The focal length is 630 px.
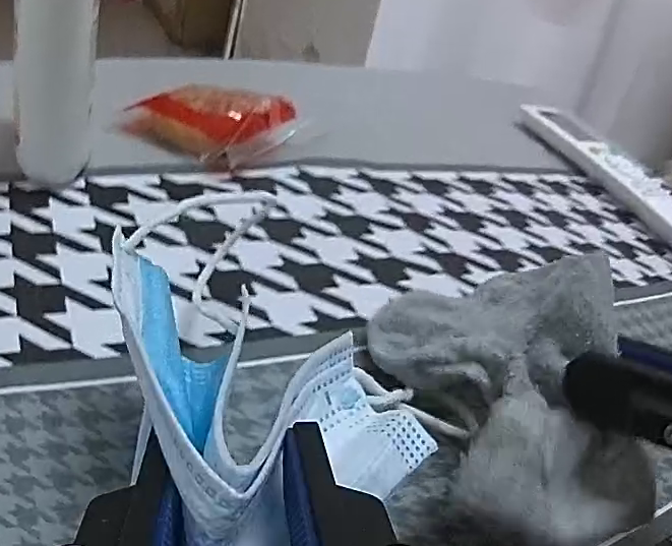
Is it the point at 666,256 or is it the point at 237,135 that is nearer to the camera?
the point at 237,135

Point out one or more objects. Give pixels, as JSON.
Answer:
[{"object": "mask", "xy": [219, 447]}]

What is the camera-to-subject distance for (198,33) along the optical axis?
103.39 inches

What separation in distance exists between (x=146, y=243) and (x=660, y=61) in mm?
2025

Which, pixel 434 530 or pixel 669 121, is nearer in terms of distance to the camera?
pixel 434 530

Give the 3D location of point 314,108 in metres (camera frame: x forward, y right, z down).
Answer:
(0.402, -0.012, -0.108)

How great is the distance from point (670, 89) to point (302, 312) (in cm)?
212.1

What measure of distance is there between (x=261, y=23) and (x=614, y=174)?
1.66m

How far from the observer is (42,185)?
0.855 ft

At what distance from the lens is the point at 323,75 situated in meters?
0.46

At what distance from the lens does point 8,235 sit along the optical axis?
22.8 cm

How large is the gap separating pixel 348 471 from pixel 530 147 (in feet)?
1.22

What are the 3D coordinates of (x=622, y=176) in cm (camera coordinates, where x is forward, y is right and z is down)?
(41.2, 20.7, -6.8)

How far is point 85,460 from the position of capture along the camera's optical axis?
0.528ft

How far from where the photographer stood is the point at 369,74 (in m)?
0.49

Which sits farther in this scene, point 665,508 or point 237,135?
point 237,135

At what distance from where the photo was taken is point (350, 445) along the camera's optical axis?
5.62 inches

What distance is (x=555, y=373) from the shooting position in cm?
17.2
